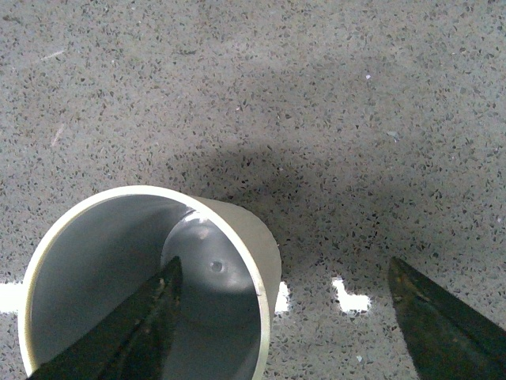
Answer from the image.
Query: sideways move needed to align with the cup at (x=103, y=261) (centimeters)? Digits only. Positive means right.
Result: -7.0
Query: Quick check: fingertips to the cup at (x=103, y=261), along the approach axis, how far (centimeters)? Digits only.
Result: 2.2
